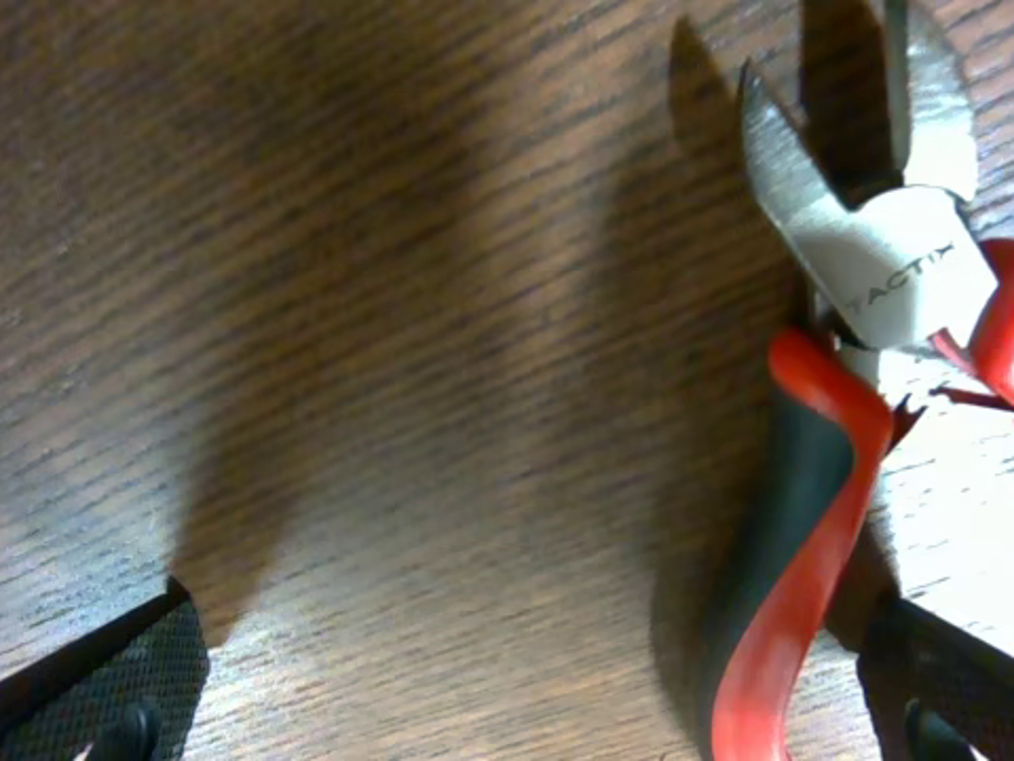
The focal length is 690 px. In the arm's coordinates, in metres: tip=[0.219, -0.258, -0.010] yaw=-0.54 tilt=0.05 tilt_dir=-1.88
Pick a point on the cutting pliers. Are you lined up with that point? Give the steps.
Cutting pliers: at (917, 286)
Where the gripper would land: (522, 622)
Gap right in the picture ≈ 0.034 m
Gap up in the picture ≈ 0.053 m
Picture right, in the arm's axes = (cos(yaw), sin(yaw)) = (cos(-0.54), sin(-0.54)) = (0.858, -0.514)
Picture up, in the arm's axes = (-sin(yaw), cos(yaw)) = (0.514, 0.858)
Move = gap right × picture right + gap up × picture up = 0.034 × (0.858, -0.514) + 0.053 × (0.514, 0.858) = (0.056, 0.028) m
New position = tip + move = (0.219, -0.258) + (0.056, 0.028) = (0.275, -0.230) m
Distance to move = √(0.056² + 0.028²) = 0.063 m
Lined up (within 0.02 m)? 0.063 ≥ 0.02, so no
